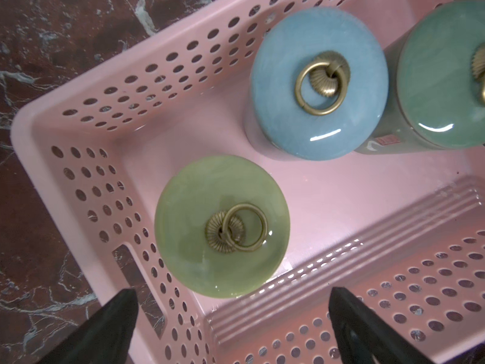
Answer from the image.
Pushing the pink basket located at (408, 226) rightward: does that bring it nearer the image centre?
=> no
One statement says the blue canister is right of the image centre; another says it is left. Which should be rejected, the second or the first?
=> the second
